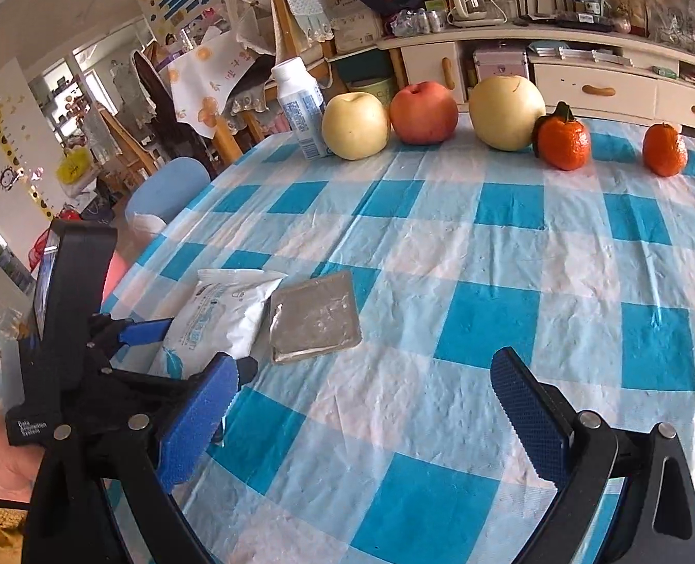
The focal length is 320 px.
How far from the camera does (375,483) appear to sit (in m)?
0.135

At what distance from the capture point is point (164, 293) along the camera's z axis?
313mm

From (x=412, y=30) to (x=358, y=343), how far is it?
131.8cm

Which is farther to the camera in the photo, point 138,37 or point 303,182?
point 138,37

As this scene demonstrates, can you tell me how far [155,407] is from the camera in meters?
0.123

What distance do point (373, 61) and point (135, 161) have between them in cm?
154.2

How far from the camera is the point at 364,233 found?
0.260 m

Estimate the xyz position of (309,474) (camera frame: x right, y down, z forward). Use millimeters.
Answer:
(-22, 105, 148)

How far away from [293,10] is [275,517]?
1.461 meters

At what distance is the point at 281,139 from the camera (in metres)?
0.499

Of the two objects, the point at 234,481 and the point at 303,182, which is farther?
the point at 303,182

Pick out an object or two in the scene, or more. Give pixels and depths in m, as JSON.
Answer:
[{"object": "red apple", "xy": [423, 113], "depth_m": 0.288}, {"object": "pale pear", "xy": [507, 112], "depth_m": 0.231}, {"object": "yellow apple", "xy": [355, 127], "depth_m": 0.307}, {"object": "white bottle", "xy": [301, 109], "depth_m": 0.336}]

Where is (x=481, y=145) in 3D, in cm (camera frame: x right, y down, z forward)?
(14.1, -14.4, 29.1)

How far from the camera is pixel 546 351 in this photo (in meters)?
0.145

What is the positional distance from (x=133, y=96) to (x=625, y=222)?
5.939 ft

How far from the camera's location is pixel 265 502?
0.142 metres

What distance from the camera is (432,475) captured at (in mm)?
129
